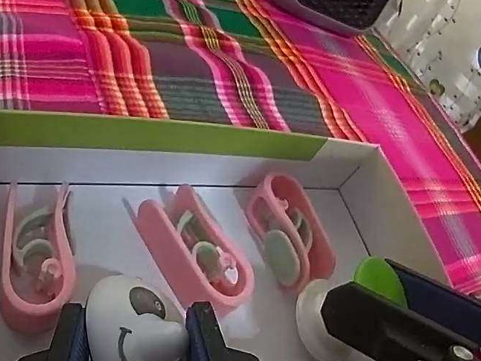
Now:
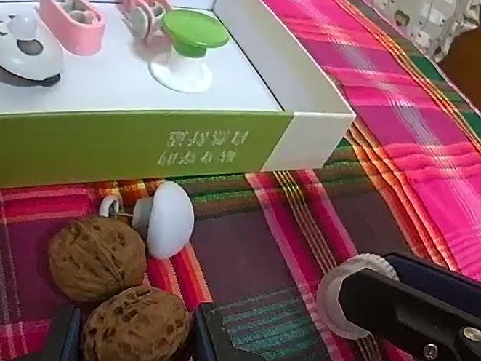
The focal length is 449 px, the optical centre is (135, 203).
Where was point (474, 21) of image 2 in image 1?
out of view
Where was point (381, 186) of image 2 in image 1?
out of view
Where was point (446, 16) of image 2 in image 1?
out of view
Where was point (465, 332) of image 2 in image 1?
on the gripper
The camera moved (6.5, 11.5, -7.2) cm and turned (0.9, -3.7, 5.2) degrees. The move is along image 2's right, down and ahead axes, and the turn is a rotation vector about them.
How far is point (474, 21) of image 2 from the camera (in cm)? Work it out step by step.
Match in image 1: out of view, so can't triangulate
Depth ≈ 72.7 cm
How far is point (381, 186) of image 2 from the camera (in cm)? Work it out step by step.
Match in image 1: out of view, so can't triangulate
Depth ≈ 20.6 cm
